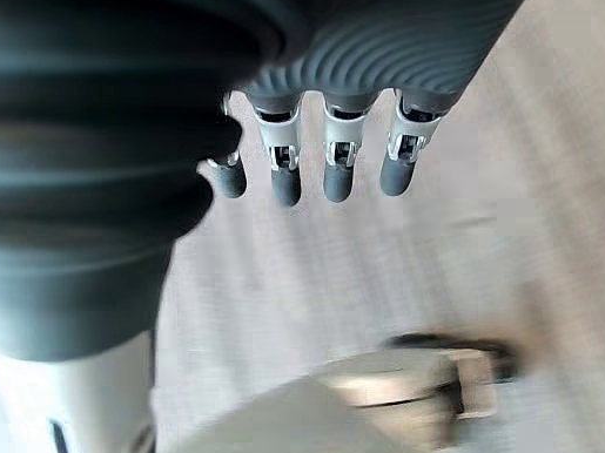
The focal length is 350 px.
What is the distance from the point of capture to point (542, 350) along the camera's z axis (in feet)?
1.452

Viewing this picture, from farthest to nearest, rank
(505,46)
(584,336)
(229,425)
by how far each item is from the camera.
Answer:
(505,46) > (584,336) > (229,425)

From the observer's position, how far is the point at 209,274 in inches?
26.55

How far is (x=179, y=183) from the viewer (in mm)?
59

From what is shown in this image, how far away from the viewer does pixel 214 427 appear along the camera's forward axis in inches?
5.81

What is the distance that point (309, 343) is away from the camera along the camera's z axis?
0.575 meters

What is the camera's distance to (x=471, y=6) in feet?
0.208

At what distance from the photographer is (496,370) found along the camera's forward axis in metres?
0.457

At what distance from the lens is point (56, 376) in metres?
0.065

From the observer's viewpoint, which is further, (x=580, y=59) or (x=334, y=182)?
(x=580, y=59)

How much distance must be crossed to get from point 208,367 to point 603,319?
0.602m

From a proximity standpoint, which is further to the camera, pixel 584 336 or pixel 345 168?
pixel 584 336

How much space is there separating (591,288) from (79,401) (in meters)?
0.549

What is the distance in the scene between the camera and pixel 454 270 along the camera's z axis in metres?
0.501

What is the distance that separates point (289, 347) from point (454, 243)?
31.0cm

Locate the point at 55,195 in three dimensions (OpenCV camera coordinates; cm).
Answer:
(-3.3, -0.4, 4.9)

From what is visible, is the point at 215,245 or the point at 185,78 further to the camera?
the point at 215,245

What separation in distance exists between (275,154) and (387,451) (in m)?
0.134

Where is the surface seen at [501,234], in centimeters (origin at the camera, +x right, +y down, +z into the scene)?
(27.7, 1.1, 48.4)

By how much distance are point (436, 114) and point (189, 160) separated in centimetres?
10.0

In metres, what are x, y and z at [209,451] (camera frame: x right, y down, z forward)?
(-0.033, 0.082, 0.130)

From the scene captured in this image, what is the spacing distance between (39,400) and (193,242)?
2.140 ft

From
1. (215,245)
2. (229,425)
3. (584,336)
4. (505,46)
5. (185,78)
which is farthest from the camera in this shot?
(215,245)
